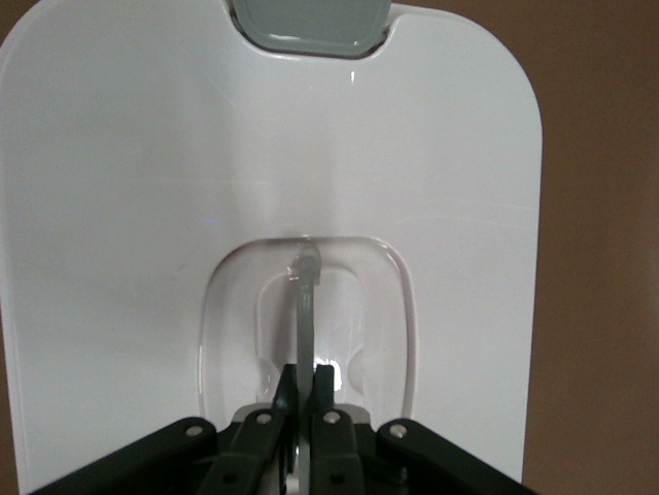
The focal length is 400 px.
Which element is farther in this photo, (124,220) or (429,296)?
(429,296)

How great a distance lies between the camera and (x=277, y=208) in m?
0.17

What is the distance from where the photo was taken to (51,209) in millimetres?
153

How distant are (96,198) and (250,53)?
85 mm

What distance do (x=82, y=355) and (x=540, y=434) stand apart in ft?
1.44

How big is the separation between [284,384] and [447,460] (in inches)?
2.55

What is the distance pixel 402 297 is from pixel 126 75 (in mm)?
149

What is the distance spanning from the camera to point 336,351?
0.605 ft

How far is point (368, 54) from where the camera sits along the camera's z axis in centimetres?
17.0

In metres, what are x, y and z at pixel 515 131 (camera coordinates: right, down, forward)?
(0.085, -0.056, 0.184)

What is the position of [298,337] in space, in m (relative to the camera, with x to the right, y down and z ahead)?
(-0.013, 0.033, 0.153)

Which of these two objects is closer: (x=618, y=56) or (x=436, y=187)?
(x=436, y=187)

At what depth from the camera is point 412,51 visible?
173 mm

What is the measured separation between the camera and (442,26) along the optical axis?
172 millimetres

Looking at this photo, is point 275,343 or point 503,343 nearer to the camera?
point 275,343

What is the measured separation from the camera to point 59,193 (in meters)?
0.15

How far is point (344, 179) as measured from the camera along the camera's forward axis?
0.18m

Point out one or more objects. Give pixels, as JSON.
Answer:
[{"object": "clear handle", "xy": [307, 299]}]
